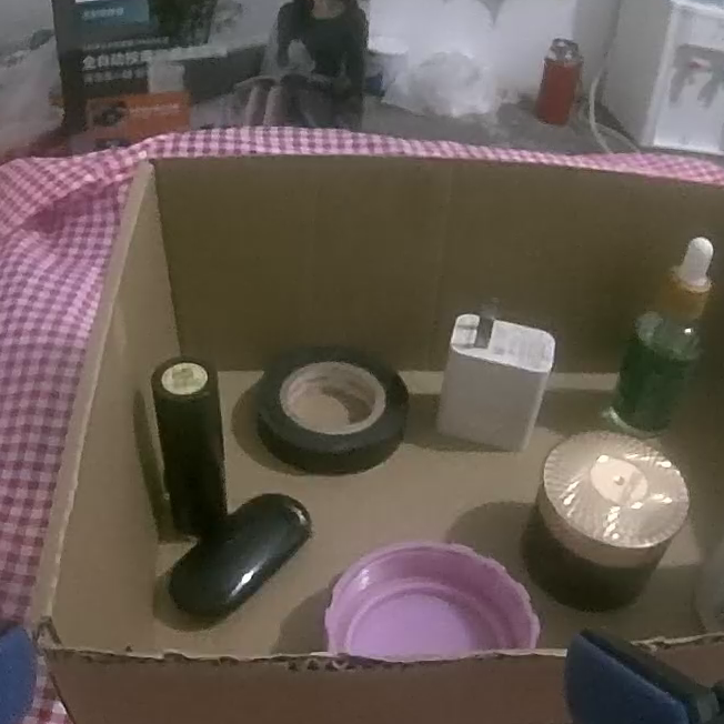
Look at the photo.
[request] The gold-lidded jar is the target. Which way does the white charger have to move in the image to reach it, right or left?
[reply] Right
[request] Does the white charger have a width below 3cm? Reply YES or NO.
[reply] NO
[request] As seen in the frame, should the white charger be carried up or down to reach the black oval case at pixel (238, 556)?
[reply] Down
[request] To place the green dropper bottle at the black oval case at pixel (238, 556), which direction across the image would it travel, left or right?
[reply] Left
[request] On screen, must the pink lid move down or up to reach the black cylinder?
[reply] Up
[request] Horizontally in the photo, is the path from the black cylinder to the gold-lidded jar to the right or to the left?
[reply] Right
